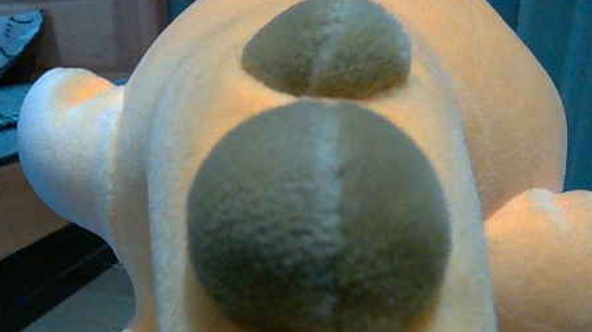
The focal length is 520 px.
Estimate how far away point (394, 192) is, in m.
0.070
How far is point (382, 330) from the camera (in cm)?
6.8
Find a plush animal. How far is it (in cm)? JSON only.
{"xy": [322, 171], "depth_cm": 6.8}
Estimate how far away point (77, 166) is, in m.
0.128
